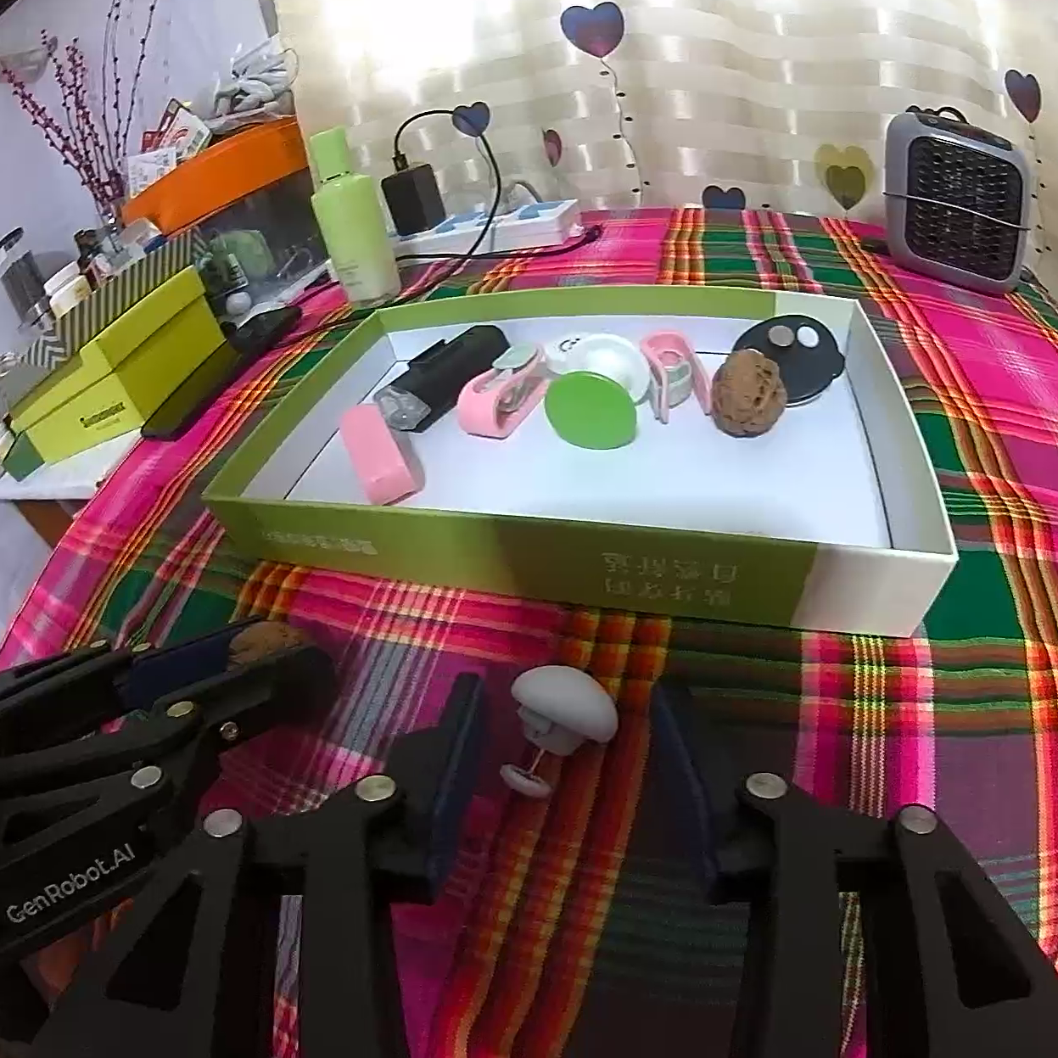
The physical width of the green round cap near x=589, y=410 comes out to 0.032 meters.
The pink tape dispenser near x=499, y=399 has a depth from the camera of 0.192 meters.
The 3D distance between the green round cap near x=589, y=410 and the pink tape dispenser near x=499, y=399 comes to 0.037 meters.
